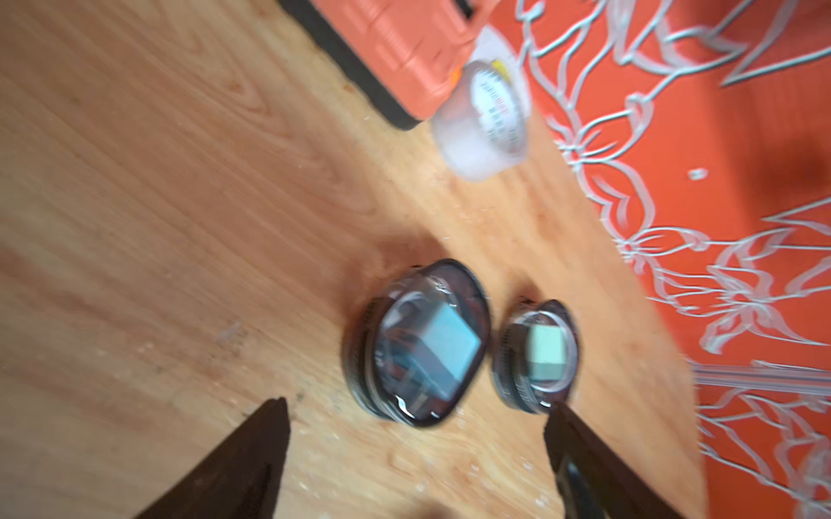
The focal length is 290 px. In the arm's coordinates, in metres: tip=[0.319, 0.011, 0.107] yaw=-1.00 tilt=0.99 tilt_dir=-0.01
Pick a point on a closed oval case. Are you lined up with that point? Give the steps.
Closed oval case: at (359, 360)
Where the gripper would land, going straight down: (314, 388)
Gap right in the picture ≈ 0.017 m
Gap up in the picture ≈ 0.014 m
Picture right, in the arm's axes = (cos(yaw), sin(yaw)) = (cos(-1.00), sin(-1.00)) = (0.540, -0.841)
Picture up, in the arm's axes = (-sin(yaw), cos(yaw)) = (0.841, 0.540)
Move = gap right × picture right + gap up × picture up = 0.017 × (0.540, -0.841) + 0.014 × (0.841, 0.540) = (0.021, -0.007) m
Target = tip + move = (0.319, 0.011) + (0.021, -0.007) = (0.340, 0.004) m
Length of the move = √(0.021² + (-0.007)²) = 0.022 m
Lined up (within 0.02 m)? 0.022 ≥ 0.02, so no
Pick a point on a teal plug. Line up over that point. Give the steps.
Teal plug: at (545, 348)
Where the gripper would land, going straight down: (314, 388)
Gap right in the picture ≈ 0.199 m
Gap up in the picture ≈ 0.020 m
Picture right, in the arm's axes = (cos(yaw), sin(yaw)) = (cos(-1.00), sin(-1.00)) = (0.540, -0.841)
Picture up, in the arm's axes = (-sin(yaw), cos(yaw)) = (0.841, 0.540)
Move = gap right × picture right + gap up × picture up = 0.199 × (0.540, -0.841) + 0.020 × (0.841, 0.540) = (0.124, -0.157) m
Target = tip + move = (0.319, 0.011) + (0.124, -0.157) = (0.443, -0.146) m
Length of the move = √(0.124² + (-0.157)²) = 0.200 m
Already lined up (within 0.02 m)? 0.200 ≥ 0.02, so no
